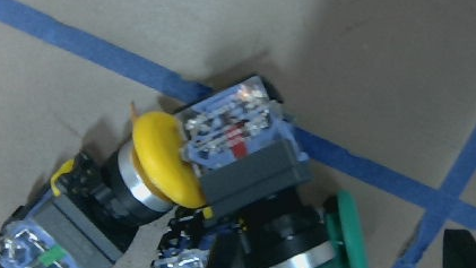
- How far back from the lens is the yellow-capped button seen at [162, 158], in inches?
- 6.9 in, roughly.
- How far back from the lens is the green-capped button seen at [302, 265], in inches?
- 6.7 in, roughly.
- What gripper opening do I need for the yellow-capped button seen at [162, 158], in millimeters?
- Just about 15 mm.
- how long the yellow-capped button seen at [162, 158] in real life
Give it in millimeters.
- Looks like 33 mm.
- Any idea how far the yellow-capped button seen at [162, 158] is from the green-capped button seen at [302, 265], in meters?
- The distance is about 0.058 m.
